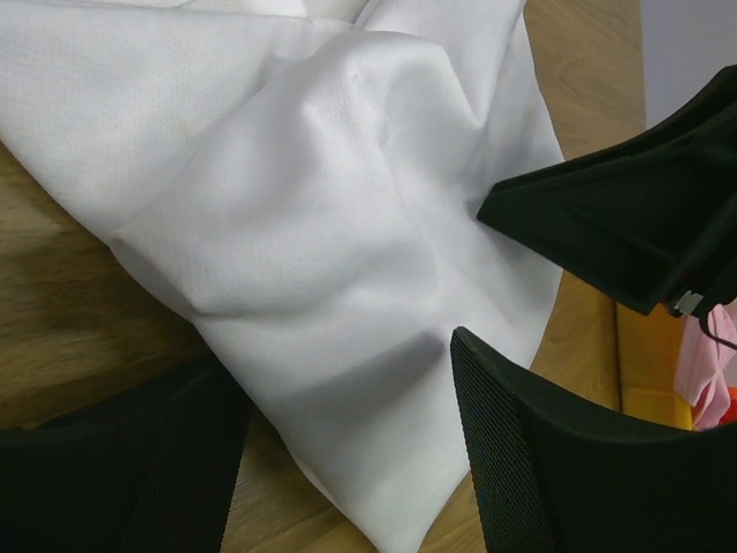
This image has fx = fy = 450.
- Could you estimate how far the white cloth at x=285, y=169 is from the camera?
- Measured from the camera, the white cloth is 0.107 m away.
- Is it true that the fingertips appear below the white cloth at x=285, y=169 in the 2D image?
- Yes.
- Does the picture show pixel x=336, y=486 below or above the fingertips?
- In the picture, pixel x=336, y=486 is below the fingertips.
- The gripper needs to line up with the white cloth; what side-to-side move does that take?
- The sideways correction needed to align the end effector with the white cloth is 0.014 m to the left.
